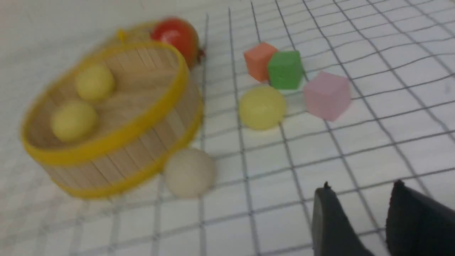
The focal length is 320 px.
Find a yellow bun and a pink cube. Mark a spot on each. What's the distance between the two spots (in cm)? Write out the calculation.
Yellow bun: pixel (75, 117), depth: about 40.7 cm
Pink cube: pixel (326, 90), depth: about 34.0 cm
Difference in the image plane: about 29.7 cm
Depth difference = 40.7 - 34.0 = 6.7 cm
Distance = sqrt(difference in the image plane^2 + depth difference^2) = sqrt(29.7^2 + 6.7^2) = 30.4 cm
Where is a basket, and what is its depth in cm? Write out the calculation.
Position in the image: (150, 114)
Opposite edges: (46, 170), (187, 68)
Size in the image = sqrt((187 - 46)^2 + (170 - 68)^2) = 174 px
Physical size: about 19.7 cm
Distance = focal length * physical size / size in the image = 320 * 19.7 / 174 = 36.2 cm
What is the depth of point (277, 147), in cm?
34.6
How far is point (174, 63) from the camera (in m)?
0.459
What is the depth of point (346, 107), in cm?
35.7
